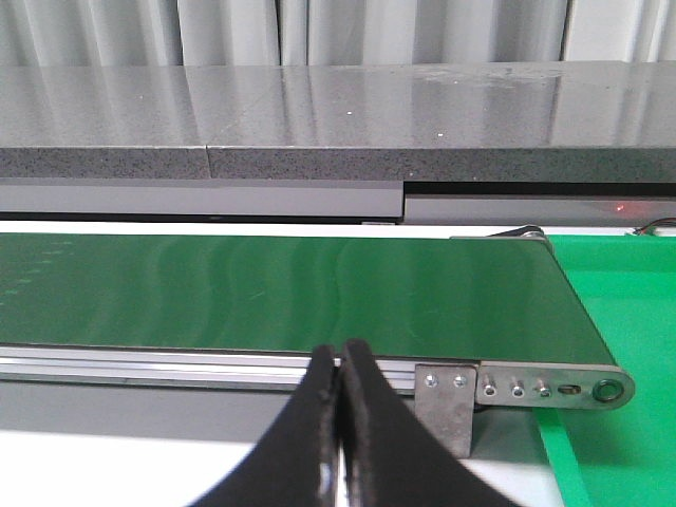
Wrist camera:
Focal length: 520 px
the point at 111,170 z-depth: 24.2 in
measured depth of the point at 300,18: 44.5 in
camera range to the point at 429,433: 3.1 in
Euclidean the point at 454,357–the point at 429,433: 8.9 in
